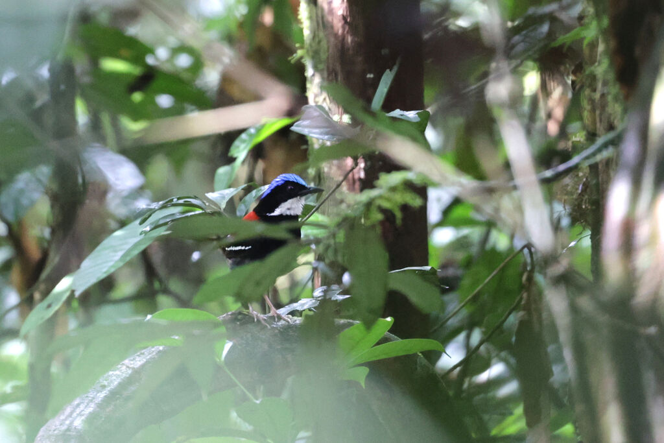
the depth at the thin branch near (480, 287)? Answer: Maybe 77.1 cm.
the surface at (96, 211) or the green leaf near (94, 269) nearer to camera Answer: the green leaf near (94, 269)
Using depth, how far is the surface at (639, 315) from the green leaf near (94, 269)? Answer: Roughly 49.1 cm.
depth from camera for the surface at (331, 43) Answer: I'd estimate 84.0 cm.
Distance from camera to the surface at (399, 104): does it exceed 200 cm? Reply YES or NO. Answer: NO
